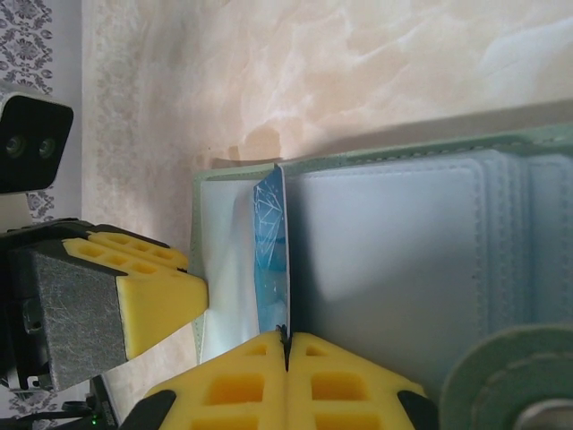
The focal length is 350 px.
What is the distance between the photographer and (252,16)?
0.139 m

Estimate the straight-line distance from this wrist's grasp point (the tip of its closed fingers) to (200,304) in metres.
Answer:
0.077

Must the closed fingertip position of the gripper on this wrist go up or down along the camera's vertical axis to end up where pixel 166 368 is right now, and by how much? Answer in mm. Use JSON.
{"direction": "down", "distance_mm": 66}

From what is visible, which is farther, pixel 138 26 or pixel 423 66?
pixel 138 26

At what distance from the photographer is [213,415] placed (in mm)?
57

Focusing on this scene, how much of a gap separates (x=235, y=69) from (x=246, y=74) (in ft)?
0.038

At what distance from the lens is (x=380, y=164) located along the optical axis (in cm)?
8.0

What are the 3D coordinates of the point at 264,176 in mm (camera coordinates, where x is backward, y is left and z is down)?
(-132, 8, -16)

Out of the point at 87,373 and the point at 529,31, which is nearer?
the point at 529,31

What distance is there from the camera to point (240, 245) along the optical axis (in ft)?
0.444

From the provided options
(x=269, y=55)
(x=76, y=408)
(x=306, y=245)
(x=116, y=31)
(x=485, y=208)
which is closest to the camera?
(x=485, y=208)

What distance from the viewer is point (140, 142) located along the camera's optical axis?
27.7cm

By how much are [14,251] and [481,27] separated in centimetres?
17.0

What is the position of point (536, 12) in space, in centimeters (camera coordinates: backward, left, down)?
(-6.3, -4.5, -3.7)

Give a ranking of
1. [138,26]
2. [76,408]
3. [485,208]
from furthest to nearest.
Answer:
[76,408]
[138,26]
[485,208]

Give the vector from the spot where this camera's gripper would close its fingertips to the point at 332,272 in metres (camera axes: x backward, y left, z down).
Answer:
(0.003, -0.011, -0.021)

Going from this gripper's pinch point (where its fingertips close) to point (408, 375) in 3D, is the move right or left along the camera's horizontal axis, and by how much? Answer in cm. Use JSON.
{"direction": "right", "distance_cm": 2.5}

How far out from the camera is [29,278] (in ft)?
0.454

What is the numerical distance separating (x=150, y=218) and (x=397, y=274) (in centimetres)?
22.2

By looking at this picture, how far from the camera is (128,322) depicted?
0.137 meters

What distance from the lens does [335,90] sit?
10.4cm

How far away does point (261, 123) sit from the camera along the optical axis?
13.6cm

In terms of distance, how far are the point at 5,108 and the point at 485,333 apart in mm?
167

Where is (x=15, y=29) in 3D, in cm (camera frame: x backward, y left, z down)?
(-52.6, 40.8, -28.6)

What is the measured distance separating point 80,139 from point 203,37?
0.520 m

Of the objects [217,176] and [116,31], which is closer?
[217,176]
